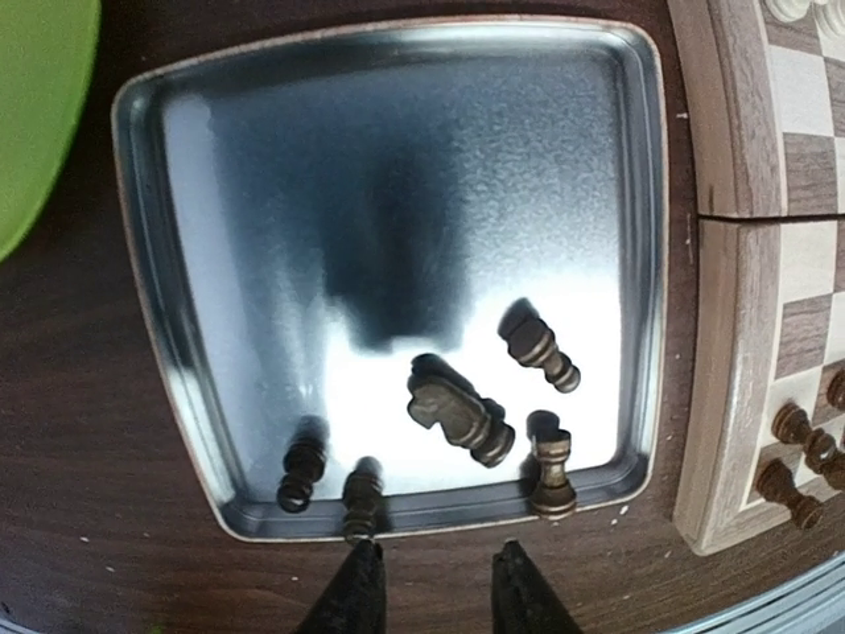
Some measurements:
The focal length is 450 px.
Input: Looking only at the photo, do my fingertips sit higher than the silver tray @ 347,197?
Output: no
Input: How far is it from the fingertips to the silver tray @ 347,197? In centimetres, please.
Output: 10.3 cm
